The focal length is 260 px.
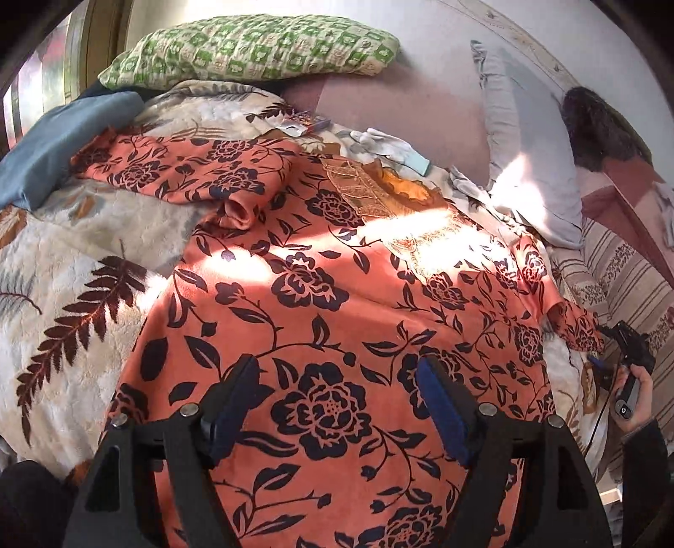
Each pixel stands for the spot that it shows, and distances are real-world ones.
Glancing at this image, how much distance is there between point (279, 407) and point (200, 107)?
21.17 inches

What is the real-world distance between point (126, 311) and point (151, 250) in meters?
0.069

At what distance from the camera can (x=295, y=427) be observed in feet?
0.512

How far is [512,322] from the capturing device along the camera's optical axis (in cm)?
30.0

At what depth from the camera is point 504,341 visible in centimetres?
27.9

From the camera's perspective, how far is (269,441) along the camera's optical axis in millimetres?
145

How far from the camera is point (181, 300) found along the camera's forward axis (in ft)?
0.560

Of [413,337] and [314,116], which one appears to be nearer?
[413,337]

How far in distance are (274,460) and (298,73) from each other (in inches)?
24.06

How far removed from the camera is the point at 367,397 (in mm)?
185

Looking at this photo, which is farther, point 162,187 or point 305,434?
point 162,187

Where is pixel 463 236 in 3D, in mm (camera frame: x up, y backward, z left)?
(89, -390, -213)

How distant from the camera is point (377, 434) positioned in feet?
0.562

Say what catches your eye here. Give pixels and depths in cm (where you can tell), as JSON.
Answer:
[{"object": "green checked pillow", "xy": [253, 47]}, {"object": "cream blanket", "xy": [84, 274]}, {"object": "orange garment", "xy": [337, 274], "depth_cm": 25.2}, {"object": "grey pillow", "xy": [527, 169], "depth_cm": 39.8}]

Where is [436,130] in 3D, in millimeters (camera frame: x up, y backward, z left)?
(362, -474, -227)

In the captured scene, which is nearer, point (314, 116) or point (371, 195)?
point (371, 195)

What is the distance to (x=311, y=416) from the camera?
16.4 cm

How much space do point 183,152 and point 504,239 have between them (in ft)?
2.005
